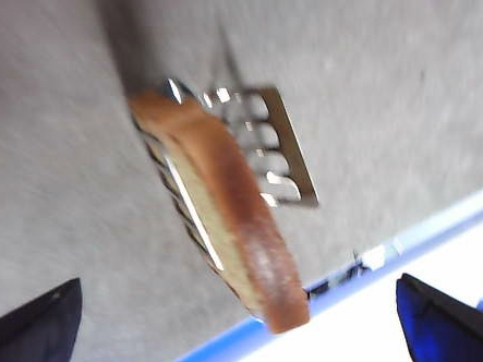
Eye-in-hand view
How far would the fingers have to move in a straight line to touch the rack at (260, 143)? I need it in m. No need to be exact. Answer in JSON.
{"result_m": 0.23}
